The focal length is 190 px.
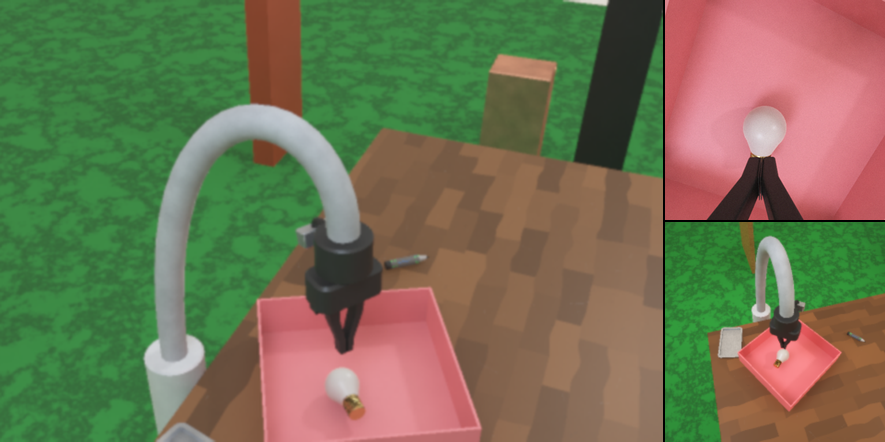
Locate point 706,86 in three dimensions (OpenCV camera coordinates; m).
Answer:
(-0.084, -0.028, 0.227)

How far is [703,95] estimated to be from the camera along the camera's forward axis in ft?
0.754

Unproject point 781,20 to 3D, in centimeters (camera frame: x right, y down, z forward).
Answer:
(0.8, -10.1, 21.0)

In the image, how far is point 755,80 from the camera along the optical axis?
227mm

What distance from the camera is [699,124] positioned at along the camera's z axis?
0.240 meters

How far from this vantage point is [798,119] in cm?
24.2

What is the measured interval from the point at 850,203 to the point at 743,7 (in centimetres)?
29.2

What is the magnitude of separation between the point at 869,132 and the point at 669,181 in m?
0.282

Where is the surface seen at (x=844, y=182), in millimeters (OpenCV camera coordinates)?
(102, 106, 270)

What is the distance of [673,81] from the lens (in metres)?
0.203

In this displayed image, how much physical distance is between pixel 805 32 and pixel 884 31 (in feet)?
0.283

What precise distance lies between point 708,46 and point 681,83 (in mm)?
55

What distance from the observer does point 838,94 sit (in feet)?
0.770

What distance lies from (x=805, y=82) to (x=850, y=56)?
0.062m

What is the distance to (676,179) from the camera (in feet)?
0.854

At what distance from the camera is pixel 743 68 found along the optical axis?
0.223 meters

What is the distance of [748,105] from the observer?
235mm
